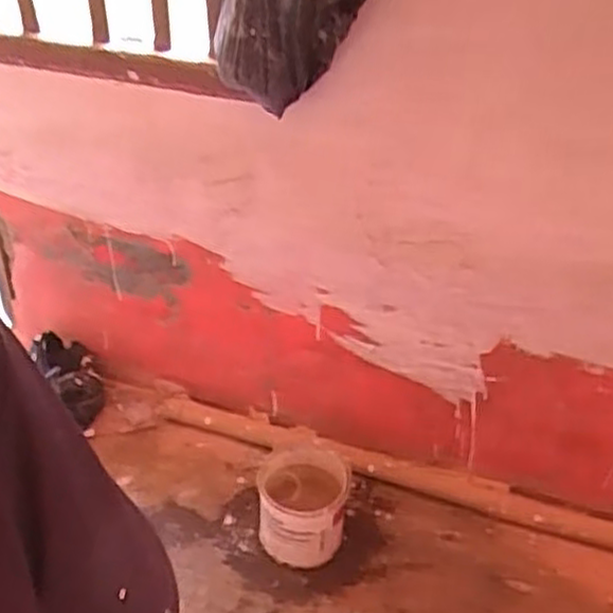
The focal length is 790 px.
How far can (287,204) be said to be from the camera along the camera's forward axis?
1595 millimetres

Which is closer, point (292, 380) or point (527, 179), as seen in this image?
point (527, 179)

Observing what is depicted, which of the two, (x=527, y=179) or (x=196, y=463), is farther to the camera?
(x=196, y=463)

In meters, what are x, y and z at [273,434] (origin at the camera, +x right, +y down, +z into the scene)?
(-0.082, 0.316, 1.965)

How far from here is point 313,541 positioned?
163.8cm

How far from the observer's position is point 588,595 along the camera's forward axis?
67.29 inches

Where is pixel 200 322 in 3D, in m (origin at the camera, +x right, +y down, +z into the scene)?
(-0.250, 0.037, 1.861)

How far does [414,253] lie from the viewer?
5.190 ft

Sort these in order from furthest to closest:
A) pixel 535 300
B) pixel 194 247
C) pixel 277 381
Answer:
pixel 277 381
pixel 194 247
pixel 535 300

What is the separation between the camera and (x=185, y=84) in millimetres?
1481

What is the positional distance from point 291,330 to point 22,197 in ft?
2.227

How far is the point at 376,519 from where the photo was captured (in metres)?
1.815

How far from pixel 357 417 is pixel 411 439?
0.136 m

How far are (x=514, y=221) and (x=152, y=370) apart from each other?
39.34 inches

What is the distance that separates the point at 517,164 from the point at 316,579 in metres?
0.939

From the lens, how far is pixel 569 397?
169.3cm

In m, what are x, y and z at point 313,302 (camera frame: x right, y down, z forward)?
(0.015, -0.010, 1.725)

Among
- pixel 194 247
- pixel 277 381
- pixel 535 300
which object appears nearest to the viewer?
pixel 535 300

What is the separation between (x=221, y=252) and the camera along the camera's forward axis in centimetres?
171.8

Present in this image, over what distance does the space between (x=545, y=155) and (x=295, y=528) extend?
2.866ft

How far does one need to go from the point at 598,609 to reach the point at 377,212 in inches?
37.02

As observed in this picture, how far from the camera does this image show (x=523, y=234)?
147.5 centimetres

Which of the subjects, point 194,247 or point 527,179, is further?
point 194,247
